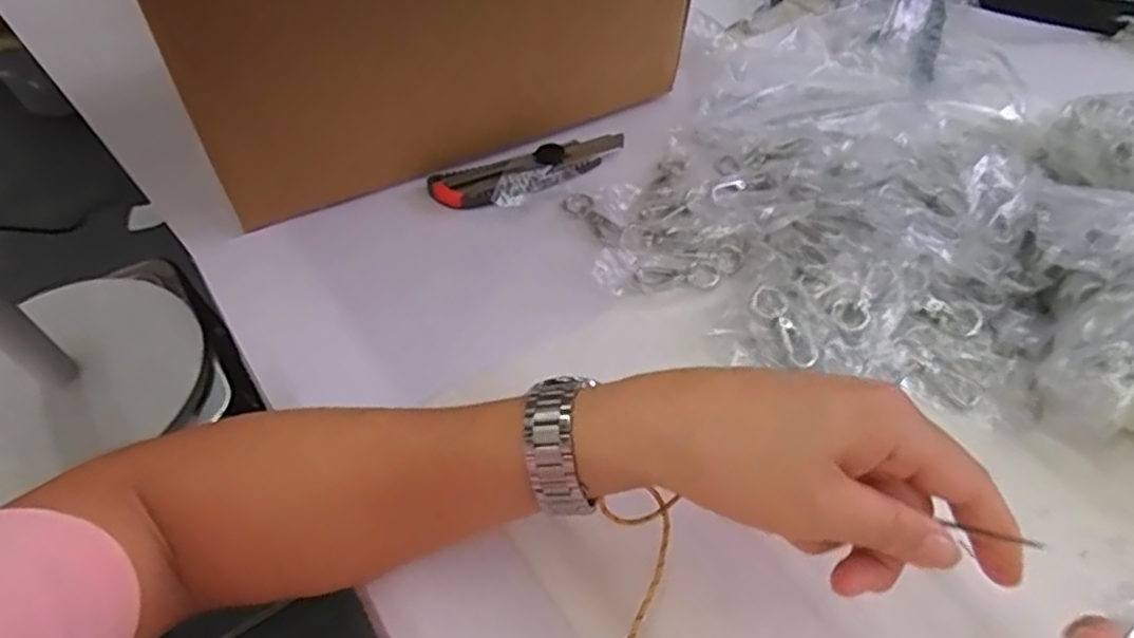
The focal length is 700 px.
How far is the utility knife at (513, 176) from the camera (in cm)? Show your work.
Edges: (431, 198), (624, 145)
Actual size parallel to the image plane ≈ 15.1 cm
Size in the image = √((624 - 431)² + (198 - 145)²) = 200 px
Distance = focal length · actual size / size in the image = 700 · 15.1 / 200 = 52.9 cm
